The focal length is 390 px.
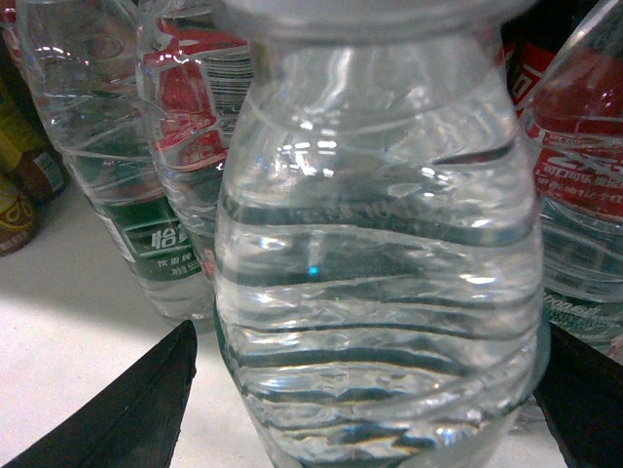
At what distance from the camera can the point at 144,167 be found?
178 mm

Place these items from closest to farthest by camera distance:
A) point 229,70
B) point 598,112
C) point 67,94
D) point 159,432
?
1. point 159,432
2. point 598,112
3. point 229,70
4. point 67,94

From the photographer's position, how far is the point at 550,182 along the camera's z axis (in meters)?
0.113

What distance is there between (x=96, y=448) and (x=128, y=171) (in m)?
0.144

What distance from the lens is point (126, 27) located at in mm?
152

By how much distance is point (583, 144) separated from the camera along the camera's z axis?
105 millimetres

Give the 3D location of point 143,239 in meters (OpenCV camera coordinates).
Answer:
(-0.090, -0.002, 0.201)

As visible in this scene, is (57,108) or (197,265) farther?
(197,265)

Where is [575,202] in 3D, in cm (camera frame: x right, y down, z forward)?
(7.5, -1.2, 11.2)

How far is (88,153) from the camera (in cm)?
17.5

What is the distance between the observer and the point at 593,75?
0.317 feet

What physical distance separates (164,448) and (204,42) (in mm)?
116

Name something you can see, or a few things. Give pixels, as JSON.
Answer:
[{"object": "water", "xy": [380, 274]}]

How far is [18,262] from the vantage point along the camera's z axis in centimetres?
32.9

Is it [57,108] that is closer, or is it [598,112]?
[598,112]

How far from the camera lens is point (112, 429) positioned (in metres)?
0.065

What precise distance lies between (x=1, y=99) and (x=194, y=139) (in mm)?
301

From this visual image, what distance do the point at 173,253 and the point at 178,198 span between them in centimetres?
6.1
